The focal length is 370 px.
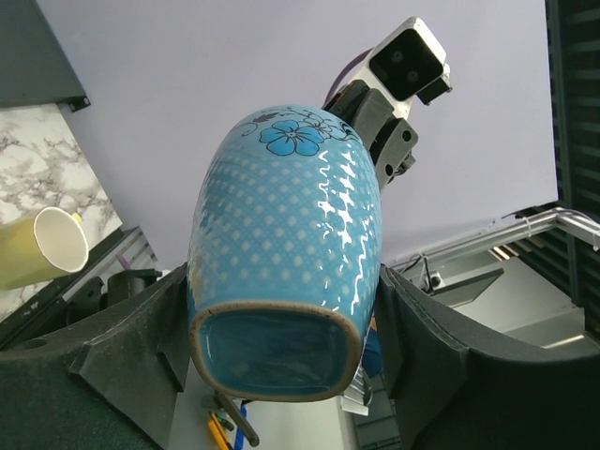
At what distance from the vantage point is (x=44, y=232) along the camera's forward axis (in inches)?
17.35

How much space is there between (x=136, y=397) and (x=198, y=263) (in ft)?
0.124

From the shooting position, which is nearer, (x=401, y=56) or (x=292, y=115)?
(x=292, y=115)

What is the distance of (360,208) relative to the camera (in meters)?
0.118

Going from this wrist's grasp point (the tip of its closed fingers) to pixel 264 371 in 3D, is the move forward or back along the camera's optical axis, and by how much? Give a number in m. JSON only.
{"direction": "back", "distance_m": 0.031}

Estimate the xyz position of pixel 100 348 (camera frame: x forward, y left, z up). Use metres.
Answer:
(0.074, 0.041, -0.024)

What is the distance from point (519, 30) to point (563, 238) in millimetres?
2999

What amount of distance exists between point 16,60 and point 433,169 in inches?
30.75

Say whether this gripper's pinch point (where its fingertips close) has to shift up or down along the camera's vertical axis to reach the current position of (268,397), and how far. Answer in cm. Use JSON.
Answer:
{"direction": "down", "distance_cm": 3.6}

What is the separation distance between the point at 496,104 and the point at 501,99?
0.49 inches

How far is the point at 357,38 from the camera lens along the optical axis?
28.34 inches

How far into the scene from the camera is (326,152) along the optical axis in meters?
0.122

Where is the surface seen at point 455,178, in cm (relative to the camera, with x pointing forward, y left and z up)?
(81.4, -33.8, 11.3)

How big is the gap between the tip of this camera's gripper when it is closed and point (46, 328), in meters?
0.523

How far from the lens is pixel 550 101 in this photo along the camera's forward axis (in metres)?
0.758

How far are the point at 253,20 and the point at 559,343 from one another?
369.0cm

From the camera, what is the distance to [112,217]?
76.3 cm

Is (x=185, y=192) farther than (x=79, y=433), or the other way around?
(x=185, y=192)

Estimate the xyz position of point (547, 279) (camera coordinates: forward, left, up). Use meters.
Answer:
(3.367, -2.267, -0.465)

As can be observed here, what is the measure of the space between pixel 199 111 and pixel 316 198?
731mm

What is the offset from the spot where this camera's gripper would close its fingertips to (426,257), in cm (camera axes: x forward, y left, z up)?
(69.4, -28.9, -4.5)

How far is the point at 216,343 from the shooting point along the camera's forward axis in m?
0.112

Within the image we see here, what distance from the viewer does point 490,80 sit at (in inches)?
29.12

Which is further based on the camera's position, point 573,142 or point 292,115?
point 573,142

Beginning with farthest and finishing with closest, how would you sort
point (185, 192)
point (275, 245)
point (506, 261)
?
point (506, 261)
point (185, 192)
point (275, 245)

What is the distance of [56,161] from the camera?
25.52 inches

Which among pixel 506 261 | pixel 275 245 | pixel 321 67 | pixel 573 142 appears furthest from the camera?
pixel 506 261
